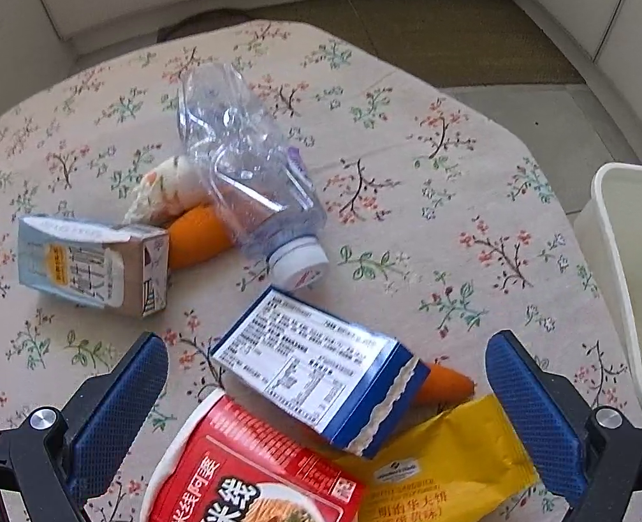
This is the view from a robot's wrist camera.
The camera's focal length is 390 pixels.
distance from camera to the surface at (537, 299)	9.1 inches
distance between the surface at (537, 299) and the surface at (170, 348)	9.4 inches
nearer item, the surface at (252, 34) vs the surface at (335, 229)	the surface at (335, 229)
